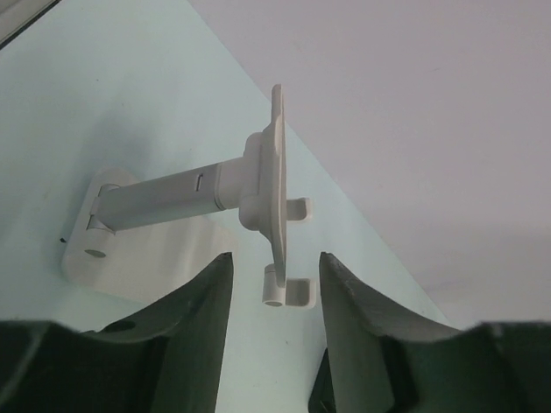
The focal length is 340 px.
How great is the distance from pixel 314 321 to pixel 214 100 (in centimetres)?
22.1

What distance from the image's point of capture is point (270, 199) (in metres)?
0.108

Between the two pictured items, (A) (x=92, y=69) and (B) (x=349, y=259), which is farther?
(B) (x=349, y=259)

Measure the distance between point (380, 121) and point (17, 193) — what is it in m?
0.337

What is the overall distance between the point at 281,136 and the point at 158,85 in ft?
0.530

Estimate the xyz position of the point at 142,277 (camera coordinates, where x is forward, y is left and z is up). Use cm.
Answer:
(19.0, 7.4, -4.0)

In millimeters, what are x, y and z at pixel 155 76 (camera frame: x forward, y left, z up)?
(245, 86, 93)

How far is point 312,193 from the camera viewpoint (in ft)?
1.299

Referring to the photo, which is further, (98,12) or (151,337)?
(98,12)

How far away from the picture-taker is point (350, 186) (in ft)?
1.540

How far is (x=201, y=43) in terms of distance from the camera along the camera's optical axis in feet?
0.993

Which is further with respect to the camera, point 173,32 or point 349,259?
point 349,259

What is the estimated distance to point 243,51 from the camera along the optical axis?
334 millimetres

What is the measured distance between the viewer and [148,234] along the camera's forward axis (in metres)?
0.201

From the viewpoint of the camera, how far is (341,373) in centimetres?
9.9

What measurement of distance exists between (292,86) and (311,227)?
0.150 m

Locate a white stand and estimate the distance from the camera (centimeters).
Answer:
(172, 199), 14.4 centimeters

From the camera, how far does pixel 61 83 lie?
185 mm
